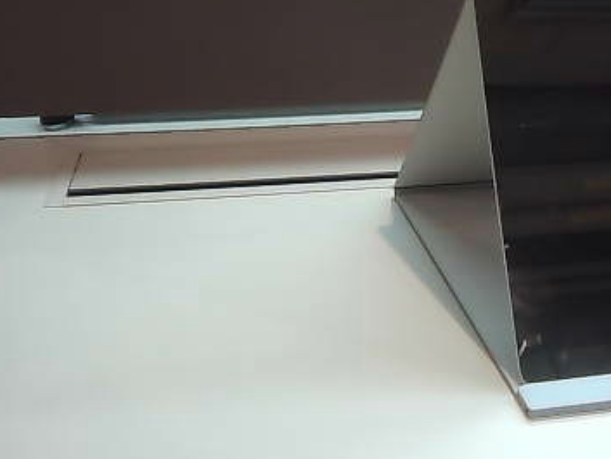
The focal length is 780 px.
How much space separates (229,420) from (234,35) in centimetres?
41.0

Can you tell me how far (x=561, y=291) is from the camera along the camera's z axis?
37.8 cm

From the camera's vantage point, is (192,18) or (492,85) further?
(192,18)

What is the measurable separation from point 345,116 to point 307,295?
328mm

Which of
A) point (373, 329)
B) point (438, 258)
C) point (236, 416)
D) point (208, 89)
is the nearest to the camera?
point (236, 416)

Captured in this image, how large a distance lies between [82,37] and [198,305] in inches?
12.62

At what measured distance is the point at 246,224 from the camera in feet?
1.797

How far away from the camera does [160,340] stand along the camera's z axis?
0.420 meters

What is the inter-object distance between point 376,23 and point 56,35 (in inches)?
10.49

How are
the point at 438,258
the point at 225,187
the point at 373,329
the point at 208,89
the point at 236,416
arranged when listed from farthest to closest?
the point at 208,89
the point at 225,187
the point at 438,258
the point at 373,329
the point at 236,416

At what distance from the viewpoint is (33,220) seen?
1.840 feet

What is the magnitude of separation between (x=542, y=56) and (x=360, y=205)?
8.10 inches

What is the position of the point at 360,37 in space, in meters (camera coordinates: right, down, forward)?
(0.049, -0.168, 0.694)

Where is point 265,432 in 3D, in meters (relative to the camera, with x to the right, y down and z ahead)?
(-0.018, 0.091, 0.349)

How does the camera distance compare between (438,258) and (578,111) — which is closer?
(578,111)

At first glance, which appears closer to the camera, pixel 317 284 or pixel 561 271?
pixel 561 271

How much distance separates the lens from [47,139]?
715 millimetres

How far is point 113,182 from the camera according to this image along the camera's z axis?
2.030 feet

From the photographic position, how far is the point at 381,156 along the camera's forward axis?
0.666 metres

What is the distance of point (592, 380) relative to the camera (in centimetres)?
37.0

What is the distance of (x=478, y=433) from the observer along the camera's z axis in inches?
13.51

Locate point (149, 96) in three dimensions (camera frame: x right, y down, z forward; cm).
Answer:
(-13.5, -11.6, 70.3)

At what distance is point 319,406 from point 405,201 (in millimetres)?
242
